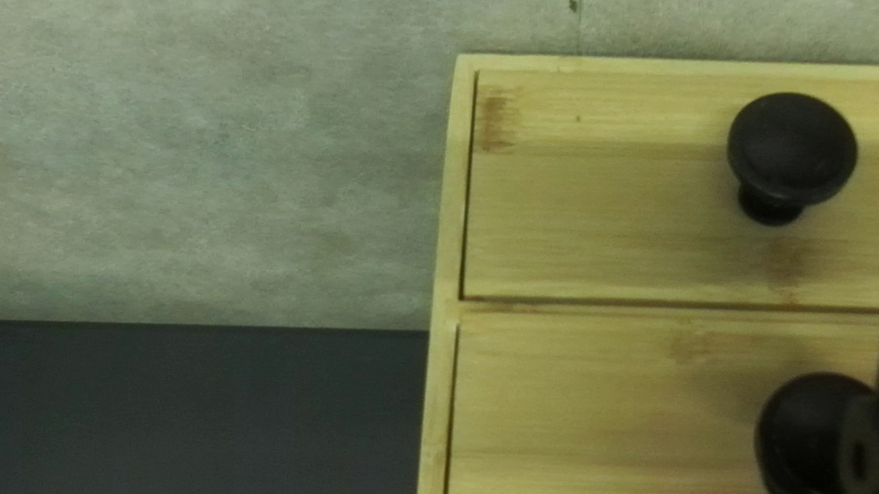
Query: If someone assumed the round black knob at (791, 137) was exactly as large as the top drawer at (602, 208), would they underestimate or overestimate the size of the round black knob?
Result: overestimate
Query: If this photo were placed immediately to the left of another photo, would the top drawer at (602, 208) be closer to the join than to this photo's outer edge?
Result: yes
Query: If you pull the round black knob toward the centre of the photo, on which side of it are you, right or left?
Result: left
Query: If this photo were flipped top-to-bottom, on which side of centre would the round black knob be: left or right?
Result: right
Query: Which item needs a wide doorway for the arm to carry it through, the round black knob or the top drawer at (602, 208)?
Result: the top drawer
